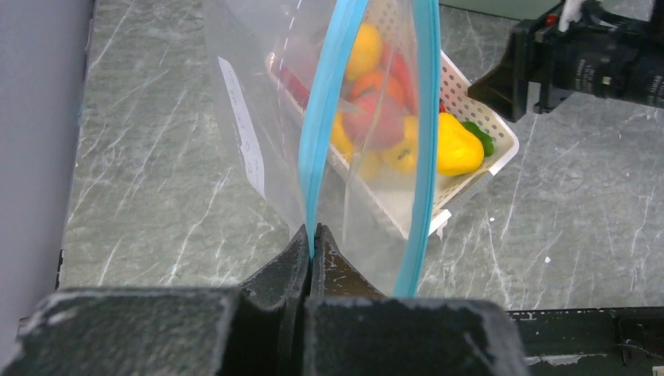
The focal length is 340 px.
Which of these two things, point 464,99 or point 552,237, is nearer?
point 464,99

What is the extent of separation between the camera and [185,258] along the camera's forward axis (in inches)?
17.32

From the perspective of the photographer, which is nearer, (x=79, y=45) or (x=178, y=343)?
(x=178, y=343)

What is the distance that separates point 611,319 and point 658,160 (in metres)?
0.289

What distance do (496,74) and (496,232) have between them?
0.825 feet

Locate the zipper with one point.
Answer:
(321, 141)

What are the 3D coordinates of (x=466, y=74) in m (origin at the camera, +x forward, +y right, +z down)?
(0.549, 0.221, -0.188)

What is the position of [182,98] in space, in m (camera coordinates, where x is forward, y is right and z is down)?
(0.476, -0.211, -0.130)

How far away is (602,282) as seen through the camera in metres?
0.518

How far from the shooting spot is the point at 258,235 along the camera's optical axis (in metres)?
0.458

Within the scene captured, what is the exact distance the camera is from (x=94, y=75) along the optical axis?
0.464 metres

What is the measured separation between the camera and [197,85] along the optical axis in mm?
482

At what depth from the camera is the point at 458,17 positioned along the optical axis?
0.566 meters

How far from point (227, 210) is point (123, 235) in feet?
0.441

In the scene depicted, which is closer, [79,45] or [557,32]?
[557,32]

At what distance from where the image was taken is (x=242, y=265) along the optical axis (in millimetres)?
448

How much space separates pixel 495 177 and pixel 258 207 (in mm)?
362

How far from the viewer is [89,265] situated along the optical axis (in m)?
0.422
